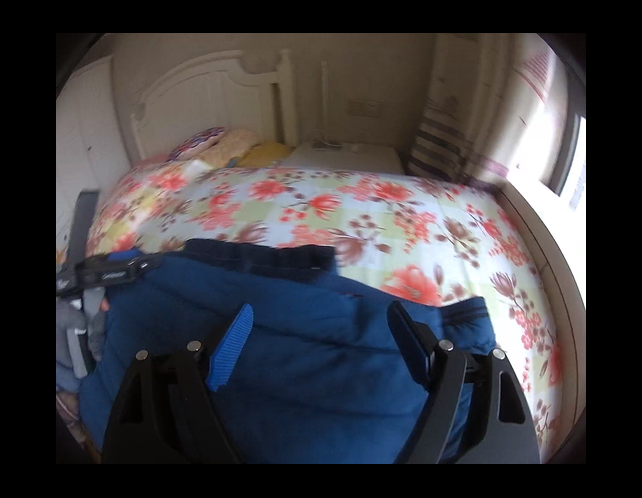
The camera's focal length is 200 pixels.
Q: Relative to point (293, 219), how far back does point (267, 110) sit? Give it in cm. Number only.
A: 61
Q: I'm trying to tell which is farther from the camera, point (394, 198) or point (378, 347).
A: point (394, 198)
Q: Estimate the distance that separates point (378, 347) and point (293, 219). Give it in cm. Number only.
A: 24
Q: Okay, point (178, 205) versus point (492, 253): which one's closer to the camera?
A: point (492, 253)
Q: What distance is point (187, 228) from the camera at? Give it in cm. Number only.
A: 32
